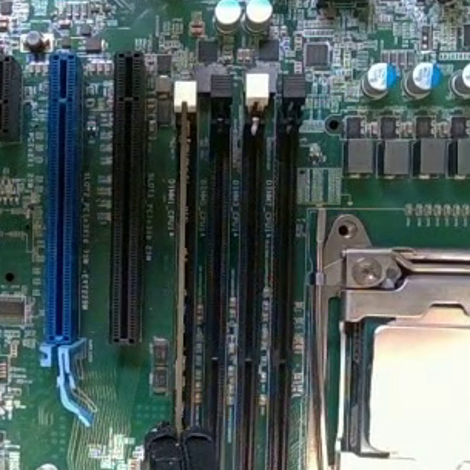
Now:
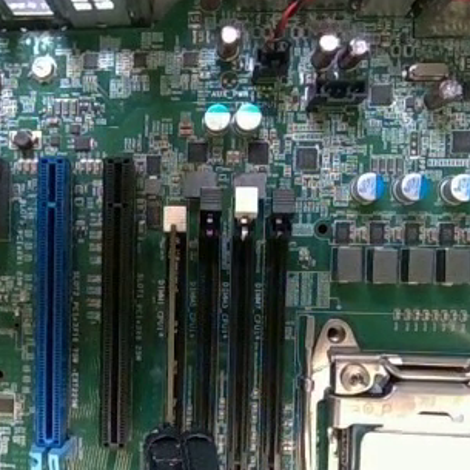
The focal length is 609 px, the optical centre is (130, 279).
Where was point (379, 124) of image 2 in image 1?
[390, 18]
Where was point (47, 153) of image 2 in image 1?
[58, 52]
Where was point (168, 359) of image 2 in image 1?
[179, 257]
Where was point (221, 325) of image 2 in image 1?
[231, 224]
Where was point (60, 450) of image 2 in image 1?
[70, 346]
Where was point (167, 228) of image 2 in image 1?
[177, 114]
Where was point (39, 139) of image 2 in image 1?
[50, 41]
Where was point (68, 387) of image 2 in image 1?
[78, 288]
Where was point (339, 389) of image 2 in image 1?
[351, 283]
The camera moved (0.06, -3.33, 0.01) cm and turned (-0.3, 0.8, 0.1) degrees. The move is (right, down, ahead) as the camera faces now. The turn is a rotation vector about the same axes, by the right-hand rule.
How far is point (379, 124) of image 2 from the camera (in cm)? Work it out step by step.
Match in image 1: (390, 18)
Lens distortion: small
With the camera's turn undone = (390, 18) rotated by (0.3, -0.8, -0.1) degrees = (380, 15)
Parallax in y = 15 - 124 = -109 px
Pixels from centre = 15 - 279 = -264 px
Depth = (focal length * move down - pixels from centre * move ahead) / parallax = (609 * (-3.33) - (-264) * 0.01) / (-109) = (-2027.97 - (-2.64)) / (-109) = -2025.33 / (-109) = 18.6 cm
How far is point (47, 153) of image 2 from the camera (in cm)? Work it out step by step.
Match in image 1: (58, 52)
Lens distortion: small
With the camera's turn undone = (58, 52) rotated by (0.3, -0.8, -0.1) degrees = (49, 48)
Parallax in y = 48 - 153 = -105 px
Pixels from centre = 48 - 279 = -231 px
Depth = (focal length * move down - pixels from centre * move ahead) / parallax = (609 * (-3.33) - (-231) * 0.01) / (-105) = (-2027.97 - (-2.31)) / (-105) = -2025.66 / (-105) = 19.3 cm
